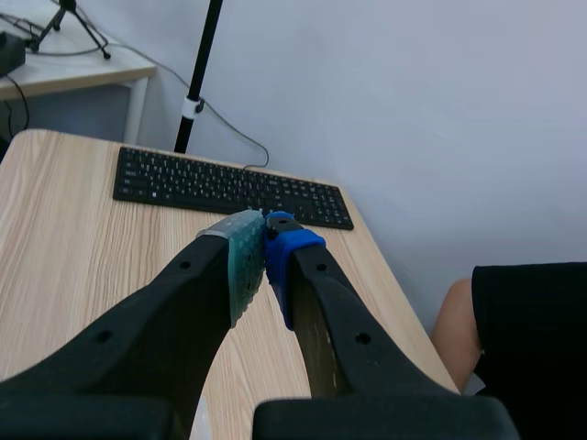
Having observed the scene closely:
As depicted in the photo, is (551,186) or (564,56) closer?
(564,56)

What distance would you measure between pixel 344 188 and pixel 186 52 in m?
0.471

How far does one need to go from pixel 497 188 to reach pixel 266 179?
1.432 ft

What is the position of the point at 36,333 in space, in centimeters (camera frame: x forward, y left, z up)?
(34.5, 25.6, -11.2)

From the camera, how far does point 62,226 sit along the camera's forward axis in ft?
1.452

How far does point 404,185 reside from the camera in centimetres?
74.5

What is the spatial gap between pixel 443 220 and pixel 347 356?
740 mm

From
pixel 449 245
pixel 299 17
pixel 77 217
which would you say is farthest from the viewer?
pixel 449 245

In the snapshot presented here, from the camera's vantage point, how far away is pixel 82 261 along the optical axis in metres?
0.419

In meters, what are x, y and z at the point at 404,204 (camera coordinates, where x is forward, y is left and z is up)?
(0.762, -0.224, 0.028)

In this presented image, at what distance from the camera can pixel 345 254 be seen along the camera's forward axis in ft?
2.060

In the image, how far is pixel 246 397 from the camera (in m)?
0.381

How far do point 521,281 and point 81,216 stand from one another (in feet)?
2.035

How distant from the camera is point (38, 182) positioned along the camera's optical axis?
18.77 inches

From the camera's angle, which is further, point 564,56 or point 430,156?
point 430,156

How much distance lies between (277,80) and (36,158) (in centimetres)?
46.5

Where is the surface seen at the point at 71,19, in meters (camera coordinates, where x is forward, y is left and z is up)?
(0.854, 0.548, 0.480)

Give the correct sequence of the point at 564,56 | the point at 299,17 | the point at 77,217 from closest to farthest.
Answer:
the point at 77,217 < the point at 564,56 < the point at 299,17

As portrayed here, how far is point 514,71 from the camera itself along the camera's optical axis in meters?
0.589

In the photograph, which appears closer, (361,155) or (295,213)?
(295,213)

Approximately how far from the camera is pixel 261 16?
713 millimetres

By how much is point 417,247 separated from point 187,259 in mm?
762

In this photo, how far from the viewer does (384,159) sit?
740mm
